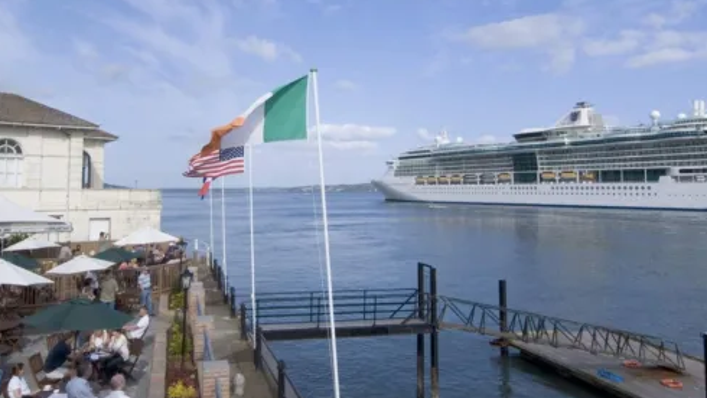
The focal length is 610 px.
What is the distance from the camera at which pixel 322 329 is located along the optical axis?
52.2ft

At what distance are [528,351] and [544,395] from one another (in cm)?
294

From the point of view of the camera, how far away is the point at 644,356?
19.5m

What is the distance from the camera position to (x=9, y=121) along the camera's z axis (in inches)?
1026

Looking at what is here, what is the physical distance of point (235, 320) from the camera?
1683 centimetres

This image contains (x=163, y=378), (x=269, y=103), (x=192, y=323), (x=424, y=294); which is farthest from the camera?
(x=424, y=294)

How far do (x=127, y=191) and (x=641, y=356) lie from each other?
75.3 feet

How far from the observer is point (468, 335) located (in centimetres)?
2572

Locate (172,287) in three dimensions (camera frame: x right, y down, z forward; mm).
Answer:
(-5800, 2836, 19470)

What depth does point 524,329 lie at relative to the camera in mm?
18372

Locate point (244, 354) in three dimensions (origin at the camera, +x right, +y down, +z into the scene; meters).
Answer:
(-2.44, 3.47, 13.67)

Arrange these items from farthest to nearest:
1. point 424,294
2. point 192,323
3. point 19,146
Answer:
point 19,146, point 424,294, point 192,323

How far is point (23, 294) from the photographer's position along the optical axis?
15948 millimetres

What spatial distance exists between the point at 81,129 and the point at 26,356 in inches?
719

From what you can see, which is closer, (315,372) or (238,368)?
(238,368)

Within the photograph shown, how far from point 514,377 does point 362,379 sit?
5105mm

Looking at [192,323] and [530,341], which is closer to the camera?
[192,323]

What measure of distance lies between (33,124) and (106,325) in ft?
66.0

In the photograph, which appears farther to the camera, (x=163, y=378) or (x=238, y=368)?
(x=238, y=368)

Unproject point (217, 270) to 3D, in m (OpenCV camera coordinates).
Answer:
(-5.01, 2.62, 22.34)

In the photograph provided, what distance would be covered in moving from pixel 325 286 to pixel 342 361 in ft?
45.3

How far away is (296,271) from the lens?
1666 inches

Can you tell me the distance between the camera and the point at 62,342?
10322 mm
